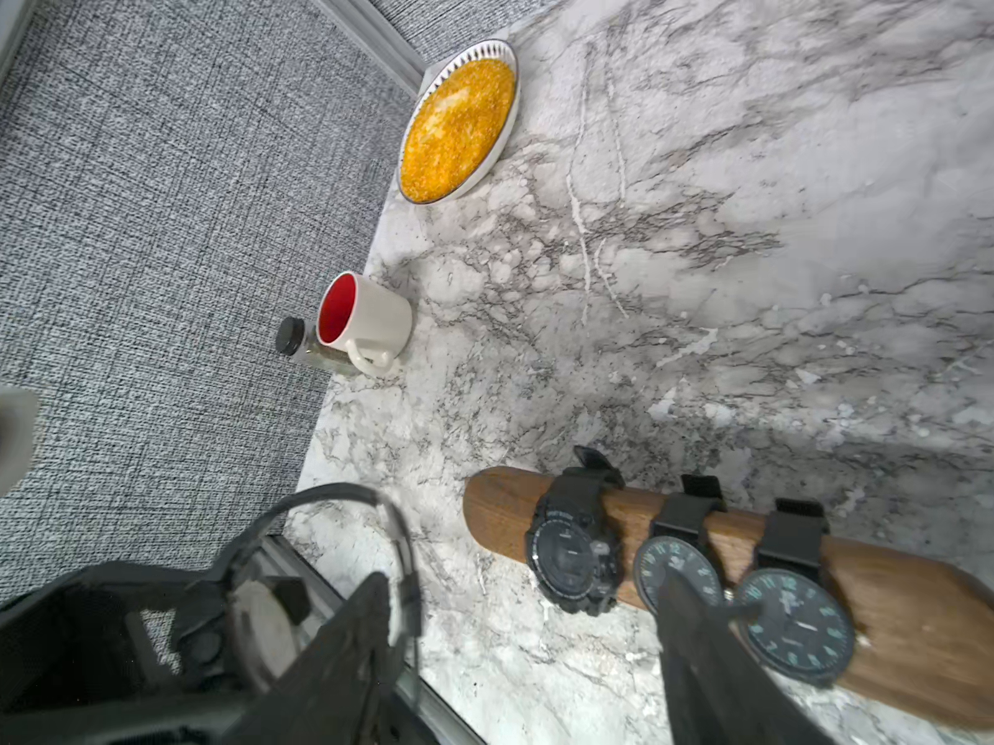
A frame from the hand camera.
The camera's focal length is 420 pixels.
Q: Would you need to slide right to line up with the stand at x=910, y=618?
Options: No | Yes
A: Yes
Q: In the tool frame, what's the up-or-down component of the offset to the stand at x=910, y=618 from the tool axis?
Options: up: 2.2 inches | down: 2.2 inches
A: down: 2.2 inches
